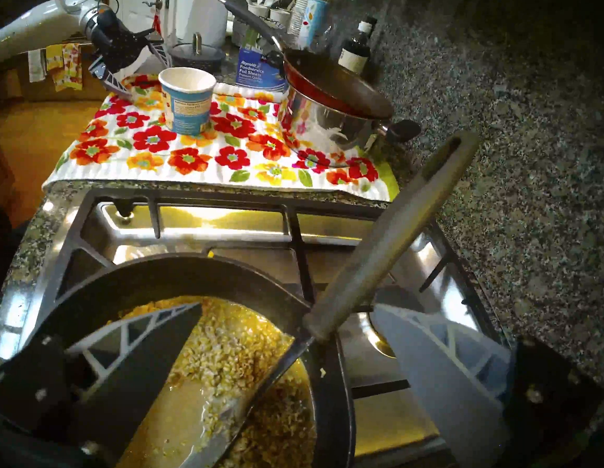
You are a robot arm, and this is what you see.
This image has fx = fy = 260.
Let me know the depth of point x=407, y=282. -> 312 mm
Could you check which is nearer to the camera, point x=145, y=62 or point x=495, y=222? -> point x=495, y=222
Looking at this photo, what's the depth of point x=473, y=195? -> 397 mm
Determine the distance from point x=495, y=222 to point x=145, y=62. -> 821 mm
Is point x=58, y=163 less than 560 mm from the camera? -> yes
